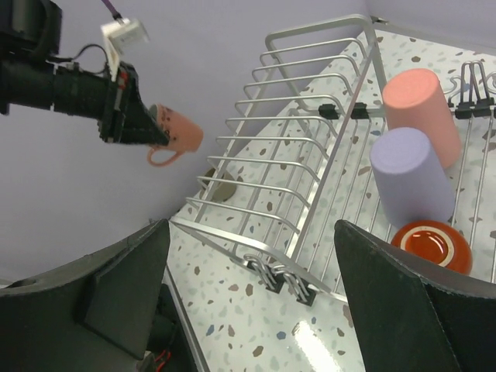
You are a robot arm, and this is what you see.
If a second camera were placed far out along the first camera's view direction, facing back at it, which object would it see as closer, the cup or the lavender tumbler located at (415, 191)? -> The cup
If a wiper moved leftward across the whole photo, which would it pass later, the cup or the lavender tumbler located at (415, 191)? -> The cup
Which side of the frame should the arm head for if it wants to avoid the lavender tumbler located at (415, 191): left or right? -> Left
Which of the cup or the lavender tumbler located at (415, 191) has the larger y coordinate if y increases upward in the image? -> The cup
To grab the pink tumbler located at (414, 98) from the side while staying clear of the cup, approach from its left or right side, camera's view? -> Right
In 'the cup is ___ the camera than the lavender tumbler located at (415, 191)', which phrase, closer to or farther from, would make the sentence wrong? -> Closer to
